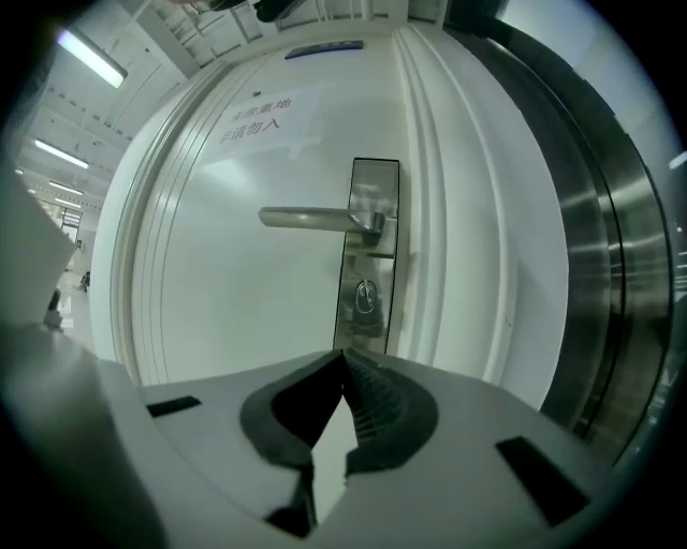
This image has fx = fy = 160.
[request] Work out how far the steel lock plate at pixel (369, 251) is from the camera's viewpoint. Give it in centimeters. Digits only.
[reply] 19.9
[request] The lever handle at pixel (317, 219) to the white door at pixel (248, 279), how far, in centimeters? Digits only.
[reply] 15.8
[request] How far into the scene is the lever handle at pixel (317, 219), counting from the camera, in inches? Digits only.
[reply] 5.9
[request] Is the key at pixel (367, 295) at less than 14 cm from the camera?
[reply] no
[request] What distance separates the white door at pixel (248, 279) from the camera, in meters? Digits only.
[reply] 0.230
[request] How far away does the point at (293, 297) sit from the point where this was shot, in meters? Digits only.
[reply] 0.217
